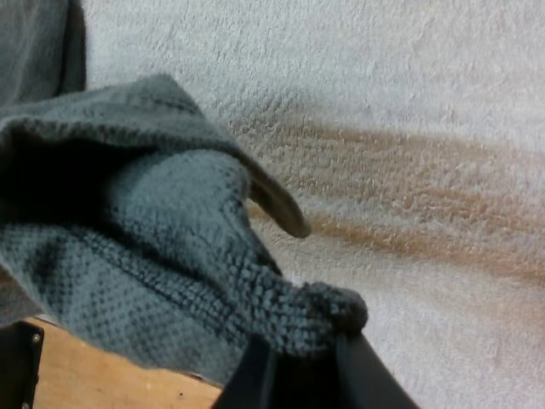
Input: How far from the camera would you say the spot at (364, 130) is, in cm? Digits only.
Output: 37.1
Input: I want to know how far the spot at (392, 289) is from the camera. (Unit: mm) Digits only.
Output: 359
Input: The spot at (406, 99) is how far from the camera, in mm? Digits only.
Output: 358
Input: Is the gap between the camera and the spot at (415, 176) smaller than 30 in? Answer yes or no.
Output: yes
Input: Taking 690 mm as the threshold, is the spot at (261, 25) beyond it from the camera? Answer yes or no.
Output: no
